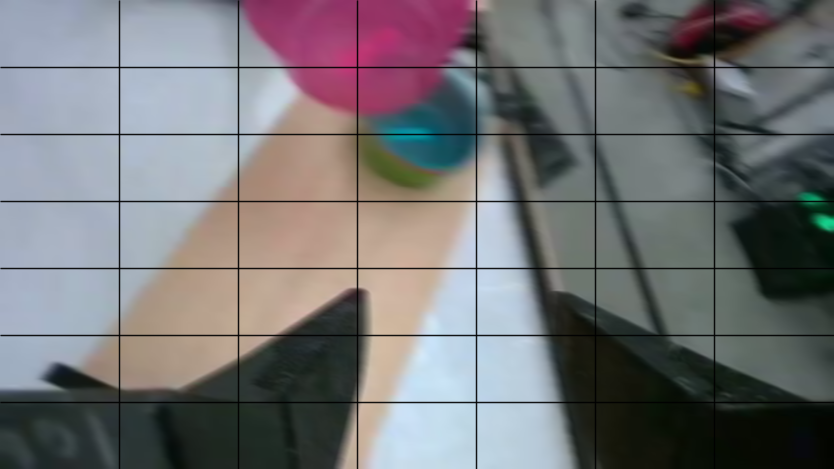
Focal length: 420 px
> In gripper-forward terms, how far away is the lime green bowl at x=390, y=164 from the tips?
28.4 cm
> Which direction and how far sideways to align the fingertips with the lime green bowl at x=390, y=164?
left 3.9 cm
